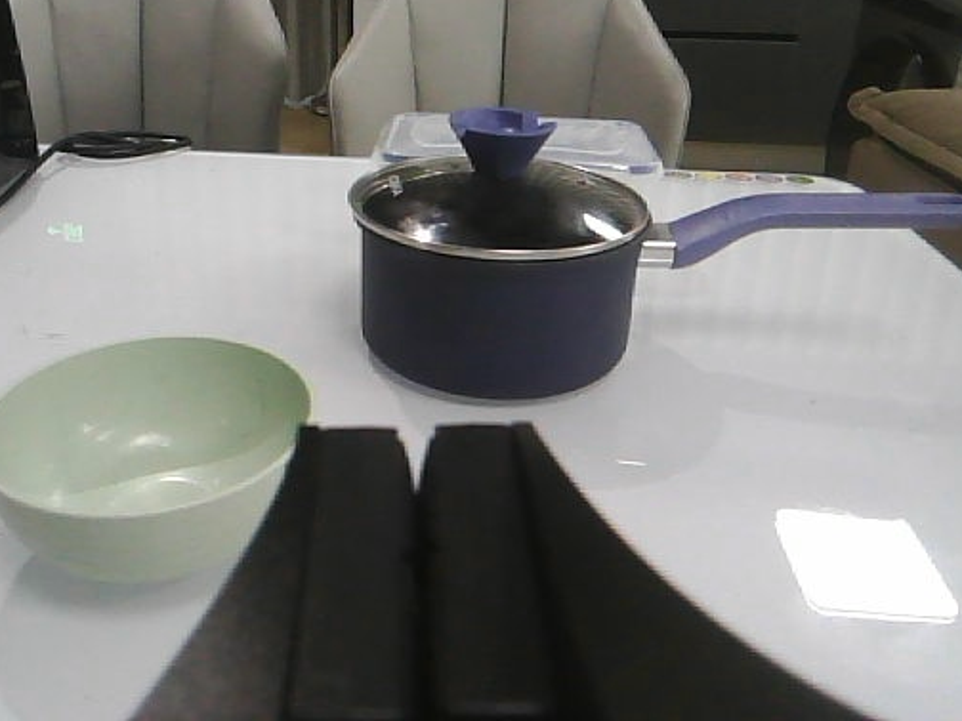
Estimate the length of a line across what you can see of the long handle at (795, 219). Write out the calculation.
Physical span ≈ 15.9 cm
Opposite edges: (670, 238), (961, 195)
Span in pixels = √((961 − 670)² + (238 − 195)²) = 294 px
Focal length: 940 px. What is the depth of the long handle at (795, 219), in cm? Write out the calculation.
Distance from the camera = focal length × physical span ÷ span in pixels = 940 × 15.9 ÷ 294 = 50.8 cm
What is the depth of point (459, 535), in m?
0.094
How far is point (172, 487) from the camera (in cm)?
43.2
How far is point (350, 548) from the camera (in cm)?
9.0
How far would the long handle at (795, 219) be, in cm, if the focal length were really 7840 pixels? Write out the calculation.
Distance from the camera = focal length × physical span ÷ span in pixels = 7840 × 15.9 ÷ 294 = 424.0 cm
